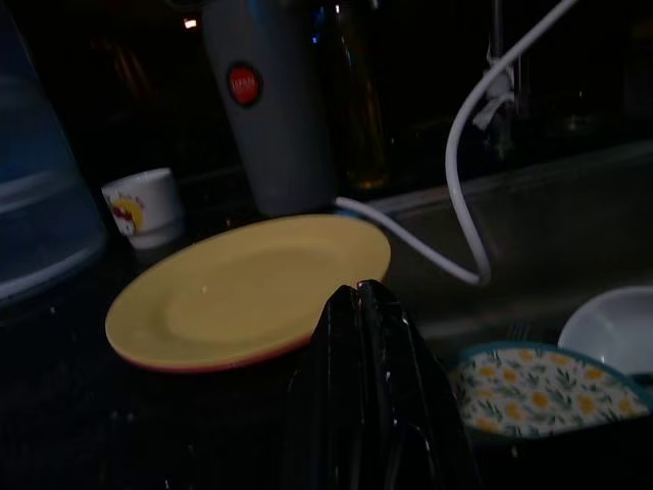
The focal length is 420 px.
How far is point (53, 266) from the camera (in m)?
0.477
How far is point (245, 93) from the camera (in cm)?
46.4
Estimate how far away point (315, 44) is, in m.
0.483
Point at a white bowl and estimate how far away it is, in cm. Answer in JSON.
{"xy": [610, 329], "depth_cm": 50.1}
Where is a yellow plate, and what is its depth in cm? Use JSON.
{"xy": [237, 300], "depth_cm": 32.7}
